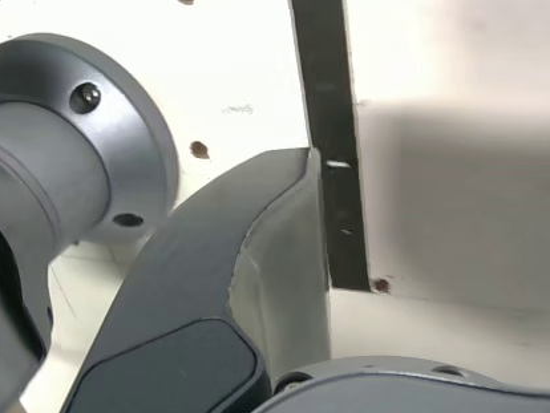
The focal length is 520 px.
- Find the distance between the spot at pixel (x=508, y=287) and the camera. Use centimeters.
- about 21.6 cm
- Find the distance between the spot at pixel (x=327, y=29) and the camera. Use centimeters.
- about 18.3 cm
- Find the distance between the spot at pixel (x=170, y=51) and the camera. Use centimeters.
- about 21.0 cm
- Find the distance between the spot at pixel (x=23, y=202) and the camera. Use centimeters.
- about 19.0 cm
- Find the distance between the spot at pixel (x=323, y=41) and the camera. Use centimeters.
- about 18.6 cm
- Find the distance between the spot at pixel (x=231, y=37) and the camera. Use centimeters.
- about 19.8 cm
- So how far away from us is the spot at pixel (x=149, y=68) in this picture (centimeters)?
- about 21.8 cm
